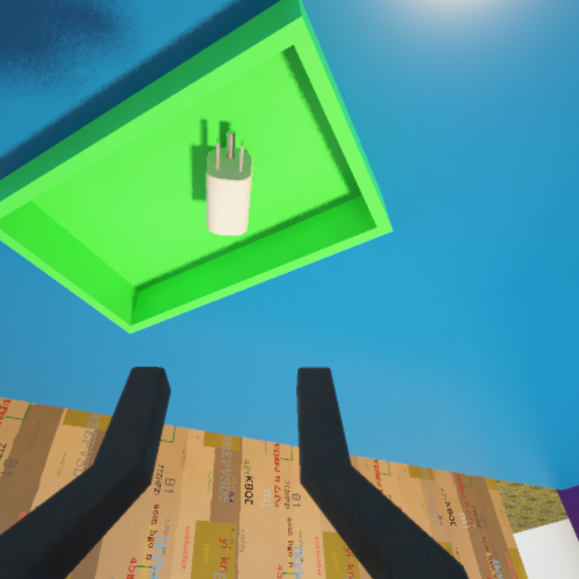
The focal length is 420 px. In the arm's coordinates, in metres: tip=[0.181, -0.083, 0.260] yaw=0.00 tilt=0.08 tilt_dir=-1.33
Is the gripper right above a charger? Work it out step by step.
Charger: at (227, 188)
Where the gripper would land: (249, 69)
Gap right in the image ≈ -0.013 m
Gap up in the image ≈ -0.049 m
Image right, in the arm's axes = (cos(yaw), sin(yaw)) = (cos(0.00), sin(0.00)) = (1.000, 0.000)
Image up, in the arm's axes = (-sin(yaw), cos(yaw)) = (0.000, 1.000)
Move = gap right × image right + gap up × image up = -0.013 × (1.000, 0.000) + (-0.049) × (0.000, 1.000) = (-0.013, -0.049) m
New position = tip + move = (0.181, -0.083) + (-0.013, -0.049) = (0.168, -0.132) m
Length of the move = √((-0.013)² + (-0.049)²) = 0.051 m
Lined up (within 0.02 m)? 0.051 ≥ 0.02, so no
